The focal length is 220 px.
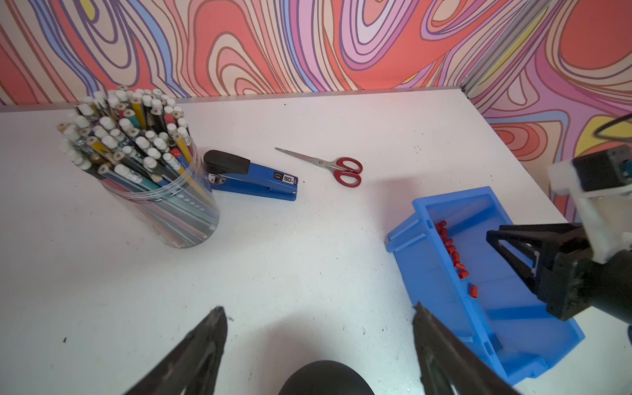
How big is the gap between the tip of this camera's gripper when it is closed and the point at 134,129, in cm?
18.3

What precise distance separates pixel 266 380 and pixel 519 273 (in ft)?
1.079

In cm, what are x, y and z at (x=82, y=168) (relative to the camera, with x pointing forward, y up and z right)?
(16.0, 1.7, -17.0)

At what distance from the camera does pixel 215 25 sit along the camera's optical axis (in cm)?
38.2

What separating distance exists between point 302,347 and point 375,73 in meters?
0.600

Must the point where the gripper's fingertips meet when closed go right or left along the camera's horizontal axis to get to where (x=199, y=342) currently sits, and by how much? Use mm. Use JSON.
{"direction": "left", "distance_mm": 41}

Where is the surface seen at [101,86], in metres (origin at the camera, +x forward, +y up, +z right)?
(0.395, 0.180, -0.385)

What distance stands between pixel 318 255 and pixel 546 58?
0.767 m

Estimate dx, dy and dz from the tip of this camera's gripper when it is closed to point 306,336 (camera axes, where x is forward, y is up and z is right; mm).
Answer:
(204, -130, -15)

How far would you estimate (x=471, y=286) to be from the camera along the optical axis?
1.267 feet

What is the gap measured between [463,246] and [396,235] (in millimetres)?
149

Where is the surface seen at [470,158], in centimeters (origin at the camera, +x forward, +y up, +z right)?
(56.4, 8.6, 39.0)

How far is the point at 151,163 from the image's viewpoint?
0.169 metres

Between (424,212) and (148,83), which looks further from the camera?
(148,83)

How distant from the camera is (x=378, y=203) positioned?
0.433m

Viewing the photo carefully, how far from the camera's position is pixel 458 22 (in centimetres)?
55.1

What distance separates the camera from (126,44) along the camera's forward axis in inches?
14.16

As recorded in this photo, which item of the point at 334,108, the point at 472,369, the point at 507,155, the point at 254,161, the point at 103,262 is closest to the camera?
the point at 472,369

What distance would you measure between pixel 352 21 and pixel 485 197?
1.340 ft

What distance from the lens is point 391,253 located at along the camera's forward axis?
38.7cm

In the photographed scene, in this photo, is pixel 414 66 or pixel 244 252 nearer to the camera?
pixel 244 252

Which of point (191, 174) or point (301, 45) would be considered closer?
point (191, 174)

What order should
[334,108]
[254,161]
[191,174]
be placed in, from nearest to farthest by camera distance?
[191,174]
[254,161]
[334,108]

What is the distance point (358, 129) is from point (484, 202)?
284mm

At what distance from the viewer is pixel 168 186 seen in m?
0.201

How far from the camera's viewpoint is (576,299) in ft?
0.706

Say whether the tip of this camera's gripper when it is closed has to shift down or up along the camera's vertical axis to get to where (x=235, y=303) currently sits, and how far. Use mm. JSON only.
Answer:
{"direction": "down", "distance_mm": 88}
